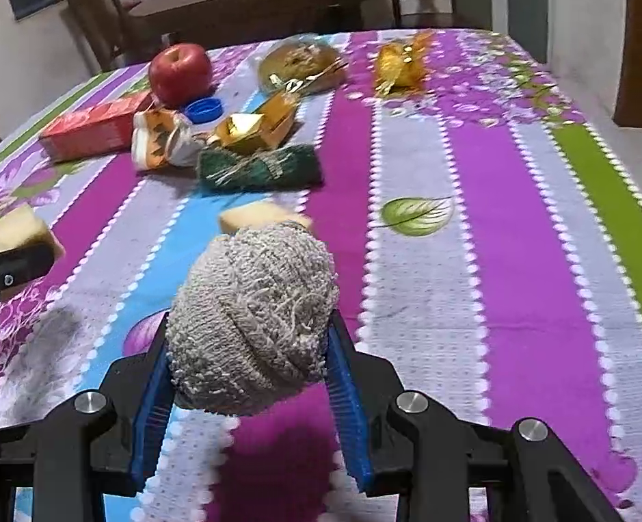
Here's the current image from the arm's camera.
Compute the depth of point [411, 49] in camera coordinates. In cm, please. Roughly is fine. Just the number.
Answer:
40
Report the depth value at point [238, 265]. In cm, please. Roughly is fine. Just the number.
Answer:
10
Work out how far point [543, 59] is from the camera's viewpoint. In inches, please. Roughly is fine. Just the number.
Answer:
85
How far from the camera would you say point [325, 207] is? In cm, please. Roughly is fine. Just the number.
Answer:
27
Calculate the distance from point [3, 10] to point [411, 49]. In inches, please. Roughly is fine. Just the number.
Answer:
70
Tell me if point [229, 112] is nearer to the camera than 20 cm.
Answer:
No
